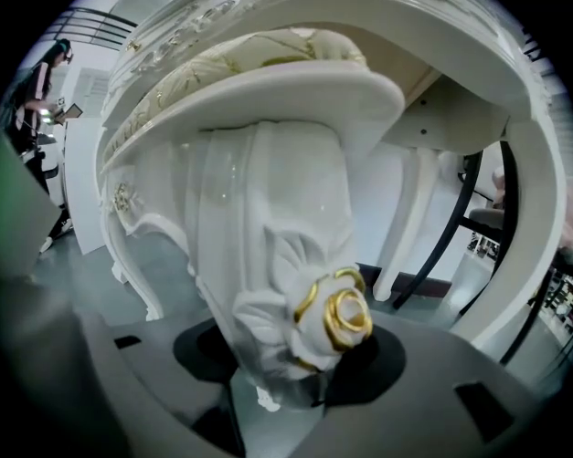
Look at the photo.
The camera's distance to the surface at column 397, row 267 comes out to 395 millimeters.
In this image, the depth of the surface at column 401, row 136 is roughly 292 millimeters.
Along the camera's viewing axis, the surface at column 404, row 248 is 372 millimeters out.
The scene depth at the surface at column 372, row 239 is 482 millimeters.
The surface at column 374, row 254 lies at roughly 492 millimeters from the camera.
For the surface at column 369, row 283 versus the surface at column 369, row 166, closer to the camera is the surface at column 369, row 166.
Straight-line distance, the surface at column 397, row 267 to the surface at column 369, row 283: 150 millimeters.
